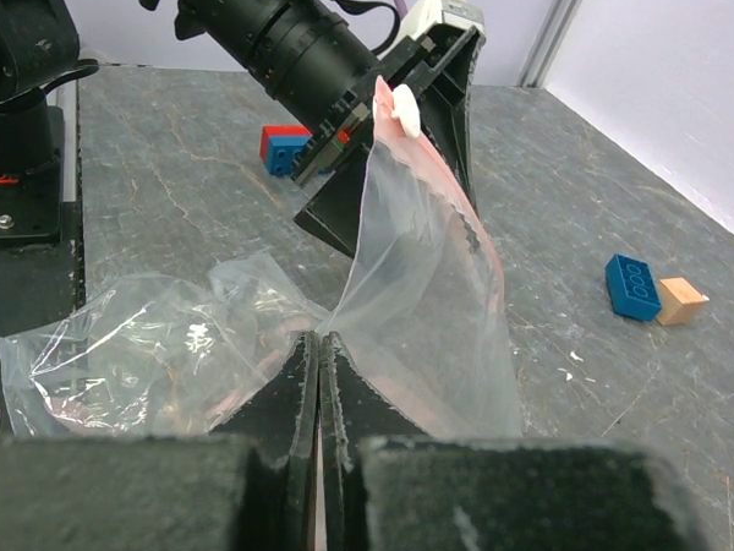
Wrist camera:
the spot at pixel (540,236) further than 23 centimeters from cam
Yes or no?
Yes.
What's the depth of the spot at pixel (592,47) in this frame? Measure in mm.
842 millimeters from the camera.
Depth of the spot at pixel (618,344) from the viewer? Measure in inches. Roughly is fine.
Estimated at 18 inches.
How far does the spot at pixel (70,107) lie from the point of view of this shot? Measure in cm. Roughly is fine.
It's roughly 51 centimeters from the lens.
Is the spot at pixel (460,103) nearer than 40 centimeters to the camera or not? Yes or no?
Yes.
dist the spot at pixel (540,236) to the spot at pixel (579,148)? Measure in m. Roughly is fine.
Best guess: 0.26 meters.
